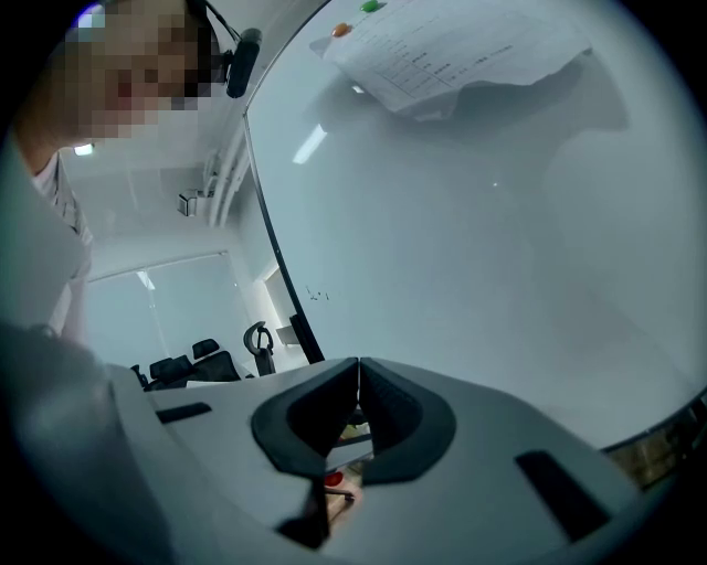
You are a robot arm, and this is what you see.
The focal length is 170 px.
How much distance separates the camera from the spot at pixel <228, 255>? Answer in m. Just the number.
2.18

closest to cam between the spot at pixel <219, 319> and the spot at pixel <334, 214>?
spot at pixel <334, 214>

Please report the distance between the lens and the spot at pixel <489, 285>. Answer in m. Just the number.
0.11

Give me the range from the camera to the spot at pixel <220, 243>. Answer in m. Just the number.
2.13

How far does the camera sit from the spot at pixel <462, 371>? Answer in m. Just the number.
0.13

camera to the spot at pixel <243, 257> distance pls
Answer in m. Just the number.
2.33

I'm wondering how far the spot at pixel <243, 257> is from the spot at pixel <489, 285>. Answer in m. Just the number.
2.93

